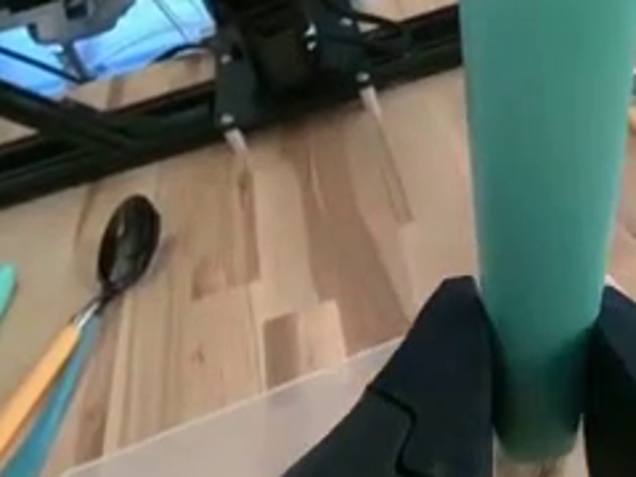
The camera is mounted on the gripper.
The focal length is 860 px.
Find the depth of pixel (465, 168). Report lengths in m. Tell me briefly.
About 0.566 m.
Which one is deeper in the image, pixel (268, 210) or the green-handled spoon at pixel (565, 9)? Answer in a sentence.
Pixel (268, 210) is the more distant one.
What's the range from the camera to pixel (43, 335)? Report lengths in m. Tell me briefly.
Depth: 0.571 m.
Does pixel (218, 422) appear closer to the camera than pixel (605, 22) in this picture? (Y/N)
N.
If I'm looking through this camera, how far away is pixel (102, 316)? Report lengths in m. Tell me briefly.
Somewhere near 0.566 m.
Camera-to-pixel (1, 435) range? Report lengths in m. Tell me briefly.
Estimated at 0.505 m.
